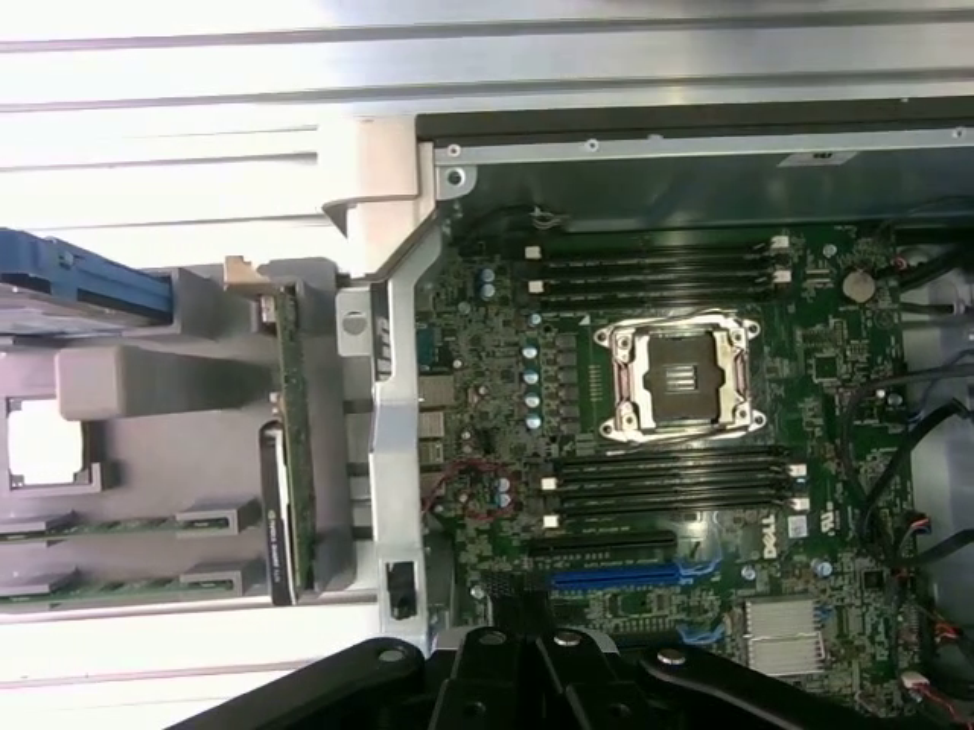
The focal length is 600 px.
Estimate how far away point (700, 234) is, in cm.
36.5
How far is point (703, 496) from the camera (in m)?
0.363
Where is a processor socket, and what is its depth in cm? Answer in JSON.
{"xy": [677, 365], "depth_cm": 36.3}
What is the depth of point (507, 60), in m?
0.387
